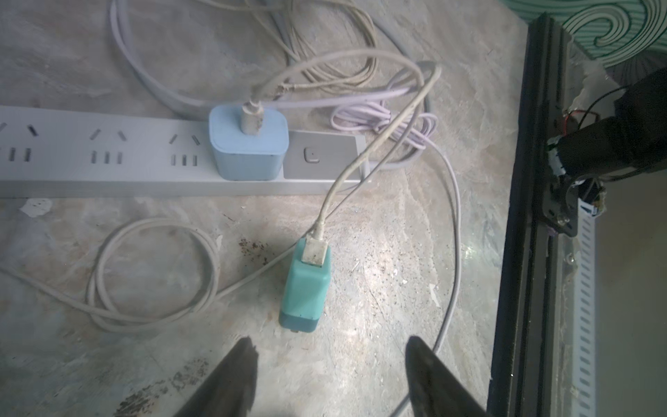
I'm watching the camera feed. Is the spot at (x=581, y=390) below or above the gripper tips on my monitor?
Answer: below
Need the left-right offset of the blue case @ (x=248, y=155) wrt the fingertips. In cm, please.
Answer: 4.8 centimetres to the left
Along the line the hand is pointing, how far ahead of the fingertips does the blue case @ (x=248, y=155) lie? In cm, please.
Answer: 7.7 centimetres
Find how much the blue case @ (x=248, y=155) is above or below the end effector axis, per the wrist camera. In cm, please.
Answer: 5.4 centimetres up
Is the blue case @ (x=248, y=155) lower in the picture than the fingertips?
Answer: no
